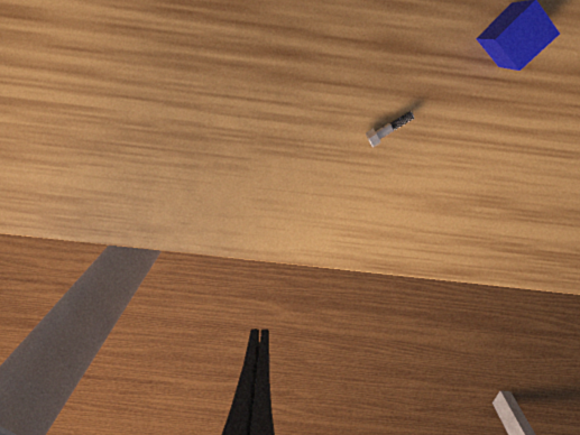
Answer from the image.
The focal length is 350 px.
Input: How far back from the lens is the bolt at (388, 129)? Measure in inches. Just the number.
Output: 8.2
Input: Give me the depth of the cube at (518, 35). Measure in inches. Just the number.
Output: 6.8
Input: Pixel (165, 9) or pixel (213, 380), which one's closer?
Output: pixel (165, 9)
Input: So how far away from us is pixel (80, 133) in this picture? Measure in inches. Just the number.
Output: 8.8
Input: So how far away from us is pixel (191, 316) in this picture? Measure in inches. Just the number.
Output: 50.1
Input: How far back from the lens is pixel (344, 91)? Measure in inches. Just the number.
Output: 8.1
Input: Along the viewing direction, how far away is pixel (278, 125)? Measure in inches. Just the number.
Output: 8.5
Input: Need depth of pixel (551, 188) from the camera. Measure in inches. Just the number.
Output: 9.1
